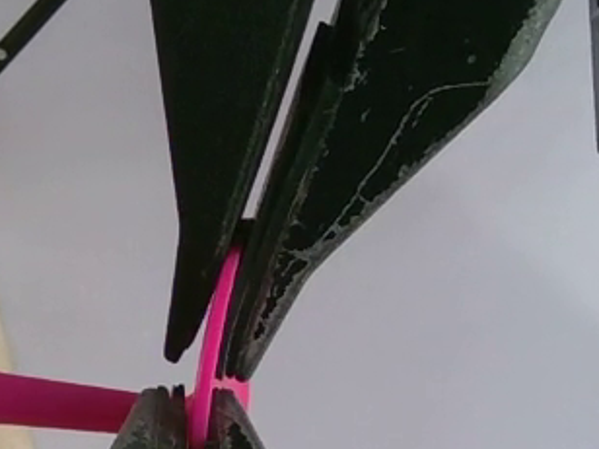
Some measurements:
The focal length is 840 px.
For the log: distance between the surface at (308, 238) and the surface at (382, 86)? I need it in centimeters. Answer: 2.6 centimeters
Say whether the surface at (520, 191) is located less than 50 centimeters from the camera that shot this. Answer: nope
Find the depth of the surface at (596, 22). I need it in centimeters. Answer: 42.1 centimeters
